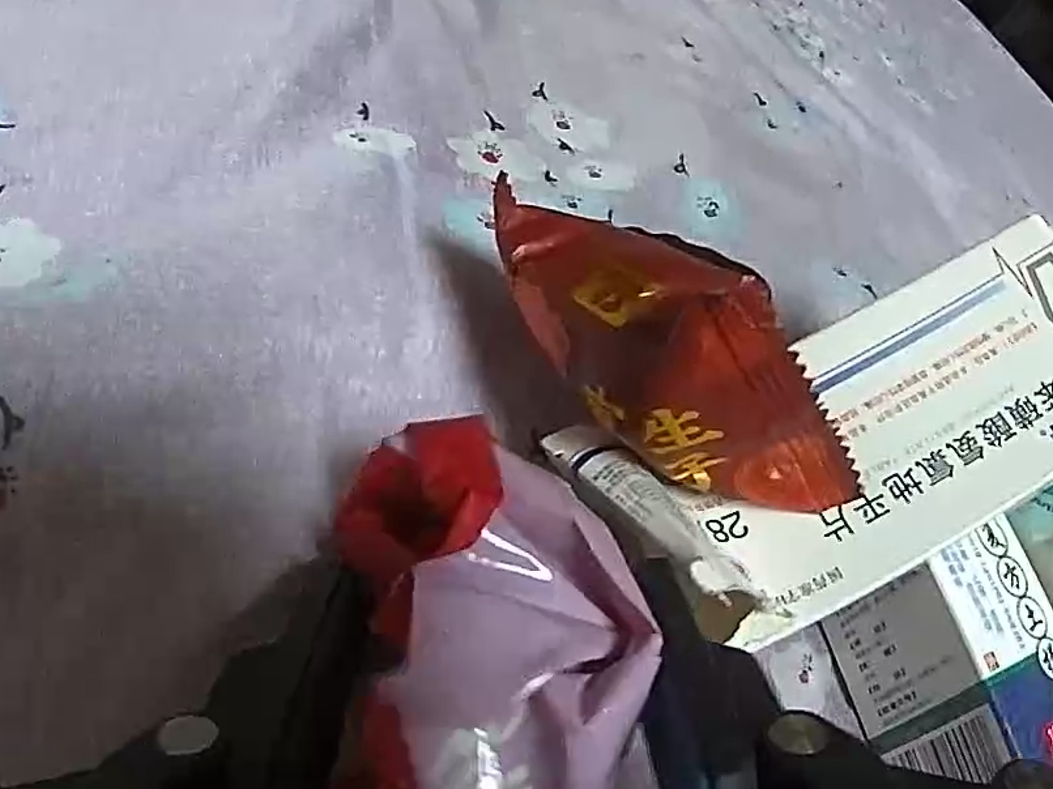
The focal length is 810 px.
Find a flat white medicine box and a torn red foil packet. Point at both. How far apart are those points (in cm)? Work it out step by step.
Flat white medicine box: pixel (959, 395), depth ~ 13.0 cm
Torn red foil packet: pixel (659, 355), depth ~ 12.3 cm
Offset across the image ~ 6.0 cm
Depth offset = 13.0 - 12.3 = 0.7 cm
Distance = sqrt(offset across the image**2 + depth offset**2) = sqrt(6.0**2 + 0.7**2) = 6.0 cm
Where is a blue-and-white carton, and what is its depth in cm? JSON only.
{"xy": [998, 669], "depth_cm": 11.9}
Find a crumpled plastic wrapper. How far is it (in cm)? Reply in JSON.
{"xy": [502, 682], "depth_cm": 8.3}
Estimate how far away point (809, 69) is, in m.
0.34
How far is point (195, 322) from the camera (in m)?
0.15
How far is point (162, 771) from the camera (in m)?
0.07
